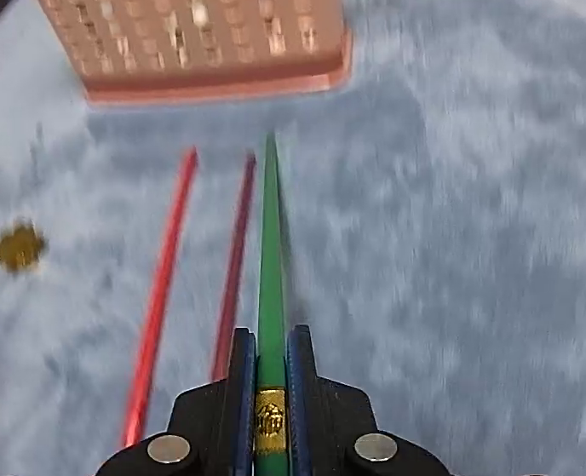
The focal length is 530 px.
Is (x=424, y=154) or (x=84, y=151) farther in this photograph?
(x=84, y=151)

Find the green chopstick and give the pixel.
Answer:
(272, 240)

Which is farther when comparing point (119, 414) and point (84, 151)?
point (84, 151)

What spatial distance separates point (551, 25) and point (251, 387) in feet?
1.057

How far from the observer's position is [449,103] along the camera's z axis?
278 millimetres

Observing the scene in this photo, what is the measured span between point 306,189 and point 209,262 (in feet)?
0.198

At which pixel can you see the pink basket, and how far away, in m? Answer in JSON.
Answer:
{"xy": [178, 2], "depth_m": 0.265}

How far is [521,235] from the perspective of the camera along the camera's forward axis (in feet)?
0.746

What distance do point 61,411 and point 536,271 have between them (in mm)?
224

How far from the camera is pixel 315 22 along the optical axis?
27.5 cm

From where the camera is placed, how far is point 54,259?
266mm

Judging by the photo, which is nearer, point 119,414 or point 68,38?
point 119,414

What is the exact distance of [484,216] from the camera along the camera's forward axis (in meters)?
0.236

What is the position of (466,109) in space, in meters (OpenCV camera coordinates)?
(0.096, -0.070, 0.274)

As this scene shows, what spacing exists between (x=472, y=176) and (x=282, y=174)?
0.097 metres

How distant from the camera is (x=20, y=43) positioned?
1.351 ft

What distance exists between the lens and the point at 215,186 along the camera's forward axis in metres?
0.275

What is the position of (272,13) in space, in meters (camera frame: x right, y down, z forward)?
(-0.010, -0.122, 0.269)

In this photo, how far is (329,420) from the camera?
3.48 inches
